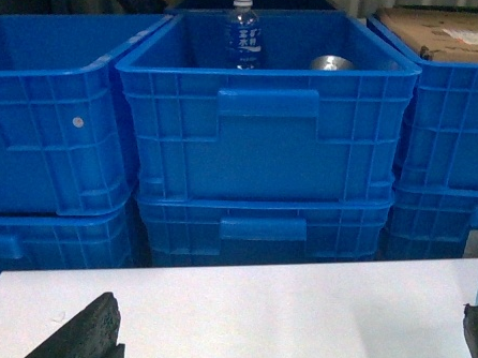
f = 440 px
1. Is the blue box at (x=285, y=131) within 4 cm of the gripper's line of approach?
no
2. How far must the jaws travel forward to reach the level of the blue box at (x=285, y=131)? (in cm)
36.8 cm or so.
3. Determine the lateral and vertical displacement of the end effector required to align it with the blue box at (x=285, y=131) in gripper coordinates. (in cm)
Go 2.1 cm to the right and 10.5 cm down.
